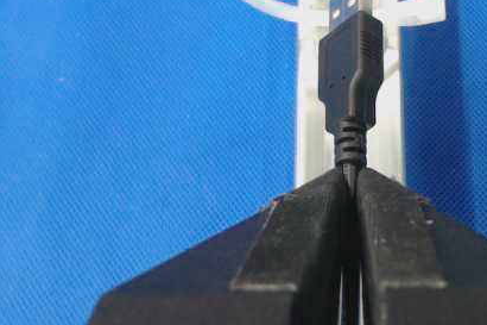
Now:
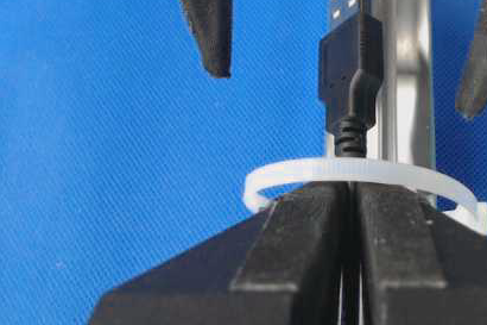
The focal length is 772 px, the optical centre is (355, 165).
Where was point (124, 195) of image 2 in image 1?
[124, 23]
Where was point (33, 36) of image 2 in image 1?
out of view
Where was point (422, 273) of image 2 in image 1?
on the gripper
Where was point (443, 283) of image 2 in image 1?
on the gripper
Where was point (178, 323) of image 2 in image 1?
on the gripper
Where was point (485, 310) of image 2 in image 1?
on the gripper
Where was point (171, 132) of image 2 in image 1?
out of view
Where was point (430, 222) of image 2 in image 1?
on the gripper
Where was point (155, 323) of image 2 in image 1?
on the gripper
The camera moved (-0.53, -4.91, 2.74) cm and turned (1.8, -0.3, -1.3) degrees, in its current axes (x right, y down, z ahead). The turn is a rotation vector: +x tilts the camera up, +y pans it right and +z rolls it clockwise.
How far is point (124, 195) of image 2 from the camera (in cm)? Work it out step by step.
Same point in image 1: (124, 23)
Lens distortion: small
Without the rotation = (124, 23) rotated by (-1.8, 0.3, 1.3) degrees = (133, 43)
Shift in y = 43 - 195 = -152 px
Pixels from centre = 43 - 165 = -122 px
Depth = (focal length * move down - pixels from centre * move ahead) / shift = (772 * (-4.91) - (-122) * 2.74) / (-152) = (-3790.52 - (-334.28)) / (-152) = -3456.24 / (-152) = 22.7 cm
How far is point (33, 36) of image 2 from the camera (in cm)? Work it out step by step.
Same point in image 1: out of view, so can't triangulate
Estimated depth ≈ 25.0 cm
